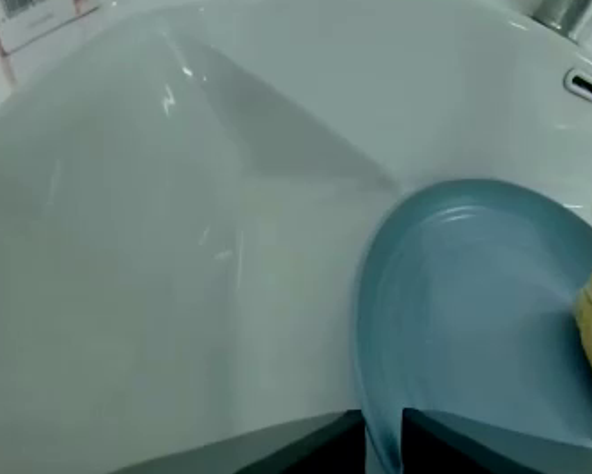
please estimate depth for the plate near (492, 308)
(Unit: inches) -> 4.8 in from the camera.
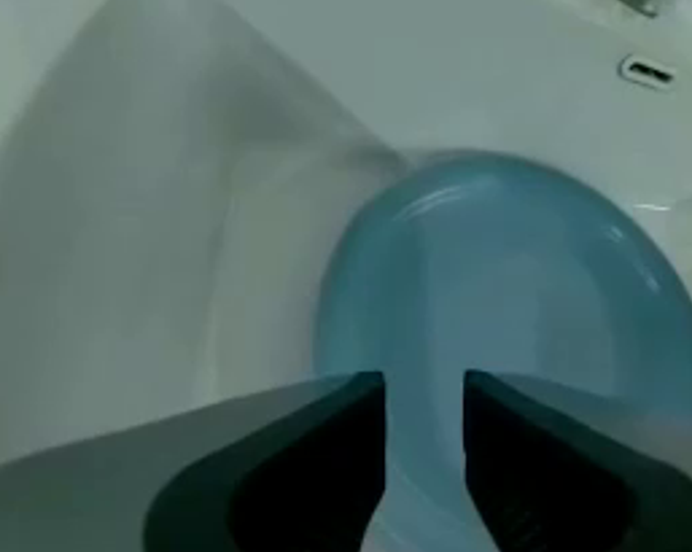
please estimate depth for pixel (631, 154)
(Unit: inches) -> 9.8 in from the camera.
